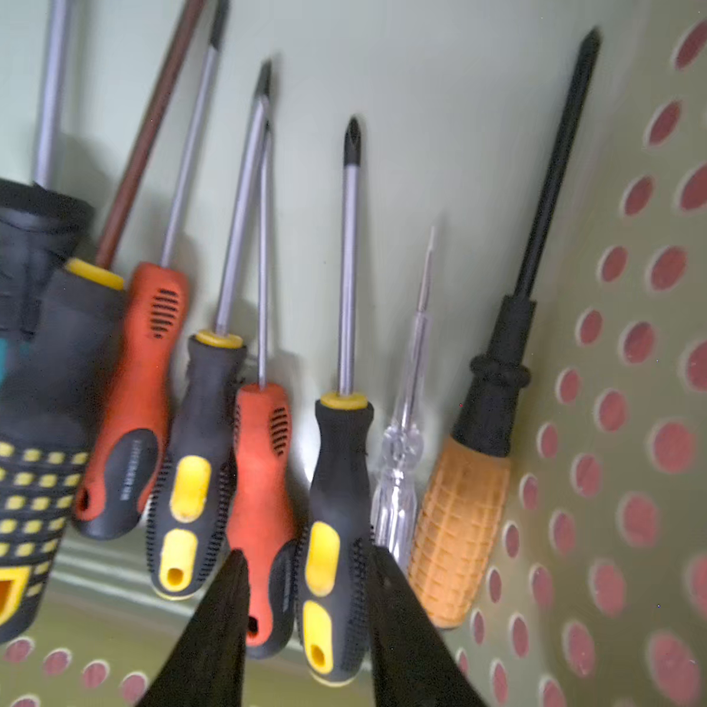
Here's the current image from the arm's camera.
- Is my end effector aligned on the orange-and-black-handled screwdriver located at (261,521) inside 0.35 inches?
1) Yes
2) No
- 2
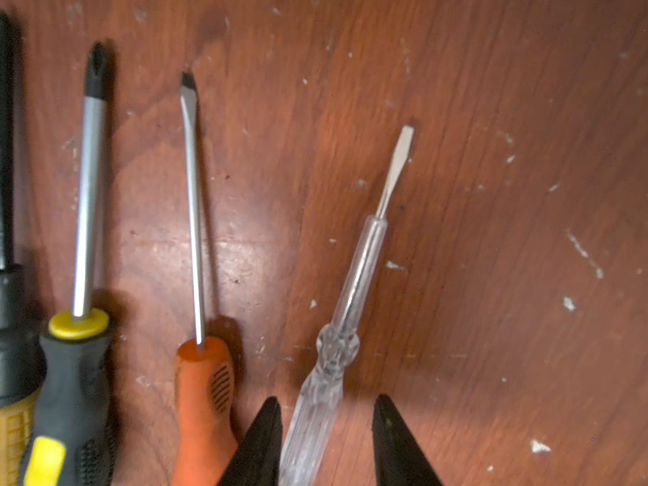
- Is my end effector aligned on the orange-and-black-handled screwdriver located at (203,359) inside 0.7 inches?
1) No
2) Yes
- 1
